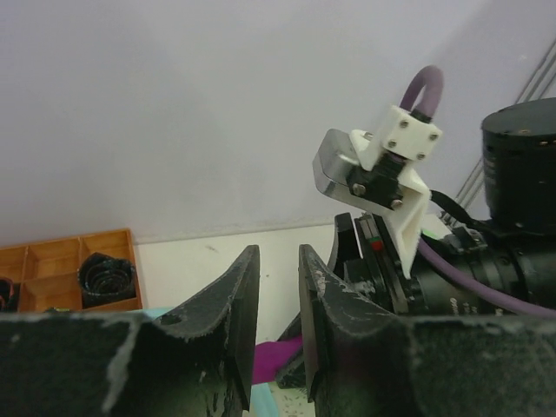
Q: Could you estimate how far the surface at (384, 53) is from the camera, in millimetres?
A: 605
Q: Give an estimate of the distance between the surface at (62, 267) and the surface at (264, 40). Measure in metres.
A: 0.544
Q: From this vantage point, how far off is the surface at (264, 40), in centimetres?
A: 52.6
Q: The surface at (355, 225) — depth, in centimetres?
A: 20.6
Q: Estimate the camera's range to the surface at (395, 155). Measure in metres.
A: 0.142
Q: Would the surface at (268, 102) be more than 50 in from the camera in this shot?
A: no
